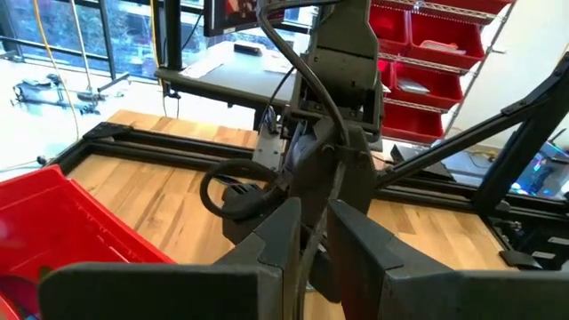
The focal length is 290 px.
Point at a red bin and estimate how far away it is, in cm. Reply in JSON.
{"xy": [431, 29], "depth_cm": 204.6}
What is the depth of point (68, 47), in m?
2.831
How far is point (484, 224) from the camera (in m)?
0.532
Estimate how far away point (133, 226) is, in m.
0.392
